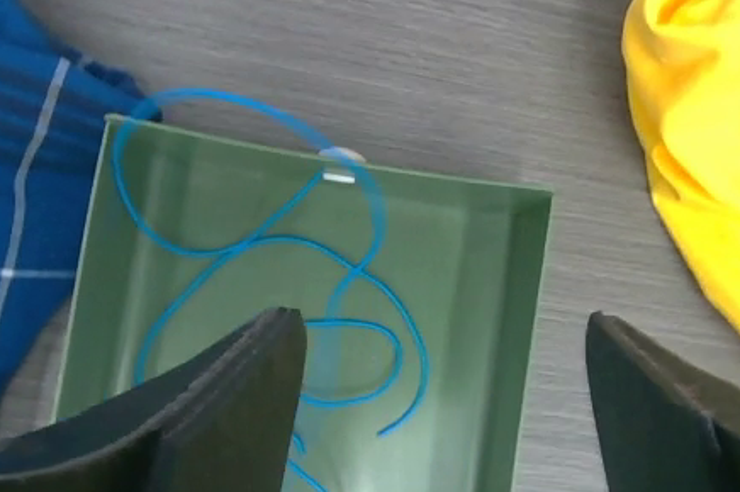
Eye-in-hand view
> how far from the blue cloth located at x=9, y=104 are the gripper tips right now
No need to be exact. Tell me briefly.
That's about 22 centimeters.
